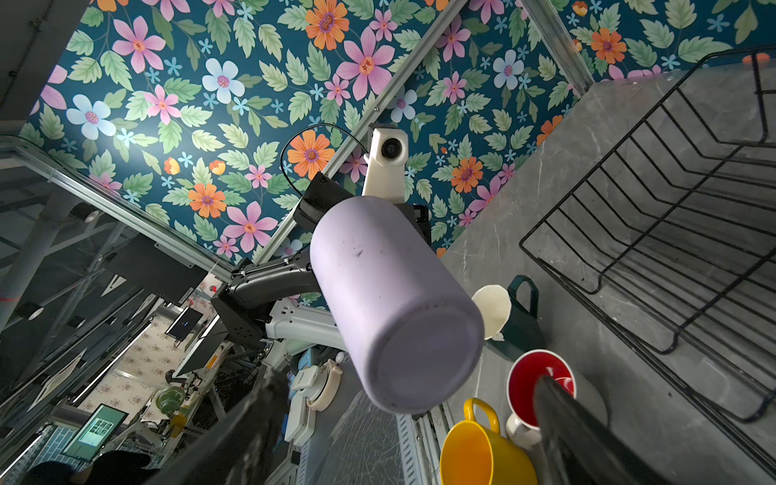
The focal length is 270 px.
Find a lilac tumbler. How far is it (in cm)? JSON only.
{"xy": [408, 319], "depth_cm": 11.1}
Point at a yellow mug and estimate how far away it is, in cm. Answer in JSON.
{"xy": [481, 458], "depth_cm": 35.8}
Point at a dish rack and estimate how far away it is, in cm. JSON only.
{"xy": [658, 233], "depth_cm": 38.9}
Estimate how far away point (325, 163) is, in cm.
73.7
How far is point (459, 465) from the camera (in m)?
0.349
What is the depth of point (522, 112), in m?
0.783
